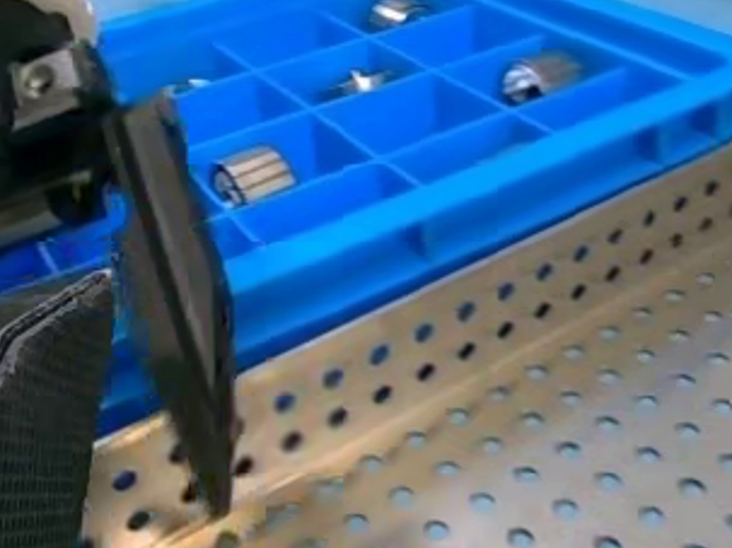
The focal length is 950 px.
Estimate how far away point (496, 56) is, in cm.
40.4
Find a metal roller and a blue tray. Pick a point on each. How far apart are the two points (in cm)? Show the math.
Metal roller: at (250, 177), depth ≈ 33.4 cm
Blue tray: at (646, 112), depth ≈ 29.8 cm
Gap across the image ≈ 12.9 cm
Depth gap = 33.4 - 29.8 = 3.6 cm
Total distance = √(gap across the image² + depth gap²) = √(12.9² + 3.6²) = 13.4 cm
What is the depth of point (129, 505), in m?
0.23
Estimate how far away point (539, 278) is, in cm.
28.6
